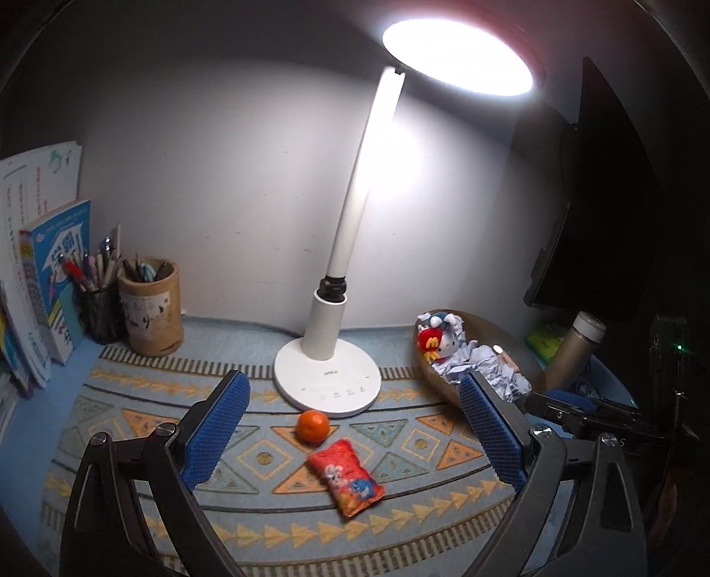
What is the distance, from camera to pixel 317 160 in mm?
340

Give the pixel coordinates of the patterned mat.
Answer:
(132,426)

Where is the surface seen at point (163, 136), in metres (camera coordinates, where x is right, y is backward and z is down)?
(-0.263, -0.262, -0.222)

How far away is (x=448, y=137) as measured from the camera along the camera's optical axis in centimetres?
35.8

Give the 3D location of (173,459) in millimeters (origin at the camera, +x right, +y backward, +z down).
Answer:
(-52, -56, 47)

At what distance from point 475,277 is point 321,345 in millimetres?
333

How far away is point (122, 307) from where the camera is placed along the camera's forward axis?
280 mm

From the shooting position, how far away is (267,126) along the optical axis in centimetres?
30.0

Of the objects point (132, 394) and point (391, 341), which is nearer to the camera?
point (132, 394)

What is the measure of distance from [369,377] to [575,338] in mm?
378

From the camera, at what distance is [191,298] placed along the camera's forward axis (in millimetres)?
392

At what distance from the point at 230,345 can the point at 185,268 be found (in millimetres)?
142

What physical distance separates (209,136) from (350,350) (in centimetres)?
39.1

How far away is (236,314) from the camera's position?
425mm

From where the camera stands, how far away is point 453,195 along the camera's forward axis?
1.346 ft

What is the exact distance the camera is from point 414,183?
388mm

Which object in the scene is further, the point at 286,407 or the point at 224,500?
the point at 286,407

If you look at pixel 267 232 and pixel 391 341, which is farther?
pixel 391 341
